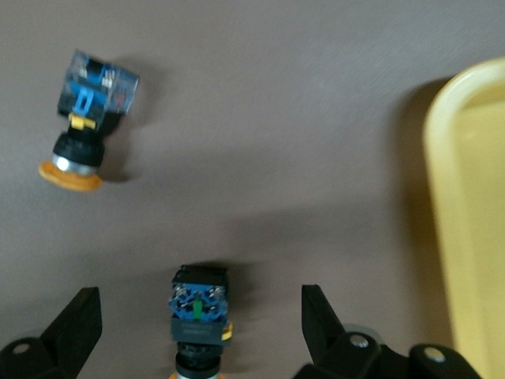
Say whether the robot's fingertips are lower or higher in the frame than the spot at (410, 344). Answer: higher
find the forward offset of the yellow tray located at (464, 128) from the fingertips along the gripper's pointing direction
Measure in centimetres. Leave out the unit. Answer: 5.0
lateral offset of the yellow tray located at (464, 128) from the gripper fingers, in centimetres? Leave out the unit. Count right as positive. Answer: 15.7
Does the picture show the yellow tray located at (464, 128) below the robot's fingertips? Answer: no
